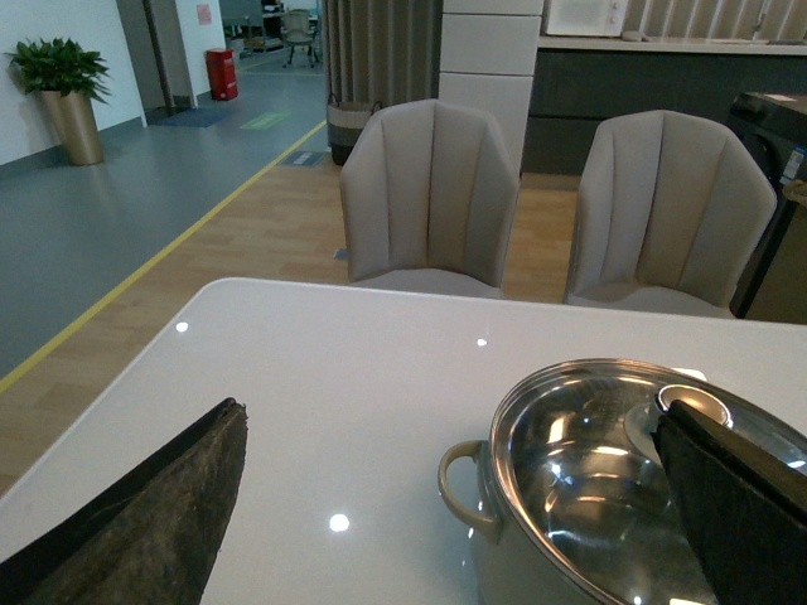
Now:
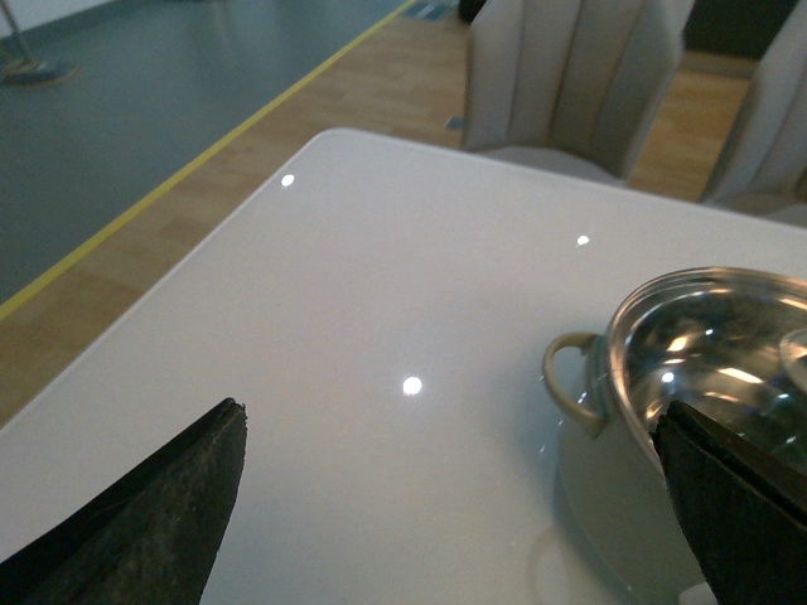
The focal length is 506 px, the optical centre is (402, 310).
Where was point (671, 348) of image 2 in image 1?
[550, 440]
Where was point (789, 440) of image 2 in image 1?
[665, 504]
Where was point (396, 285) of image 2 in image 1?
[297, 423]
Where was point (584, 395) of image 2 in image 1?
[481, 502]
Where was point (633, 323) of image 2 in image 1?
[512, 424]
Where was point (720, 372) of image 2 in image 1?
[596, 452]
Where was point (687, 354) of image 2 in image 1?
[562, 444]
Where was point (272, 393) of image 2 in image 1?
hidden
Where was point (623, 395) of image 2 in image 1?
[512, 495]
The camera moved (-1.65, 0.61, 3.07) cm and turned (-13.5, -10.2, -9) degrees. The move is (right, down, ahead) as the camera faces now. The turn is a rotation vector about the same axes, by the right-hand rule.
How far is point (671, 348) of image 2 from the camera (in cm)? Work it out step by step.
In image 1: (550, 440)
Lens distortion: small
Corrected for the turn = (550, 440) rotated by (13.5, 10.2, 9) degrees = (632, 352)
Shift in x = 632 - 671 = -39 px
Pixels from centre = 632 - 402 = 230 px
Depth = (focal length * move right - pixels from centre * move ahead) / shift = (506 * (-1.65) - 230 * 3.07) / (-39) = (-834.9 - 706.1) / (-39) = -1541 / (-39) = 39.5 cm
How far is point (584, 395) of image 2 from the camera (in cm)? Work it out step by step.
In image 1: (481, 502)
Lens distortion: small
Corrected for the turn = (481, 502) rotated by (13.5, 10.2, 9) degrees = (547, 396)
Shift in x = 547 - 584 = -37 px
Pixels from centre = 547 - 402 = 145 px
Depth = (focal length * move right - pixels from centre * move ahead) / shift = (506 * (-1.65) - 145 * 3.07) / (-37) = (-834.9 - 445.15) / (-37) = -1280.05 / (-37) = 34.6 cm
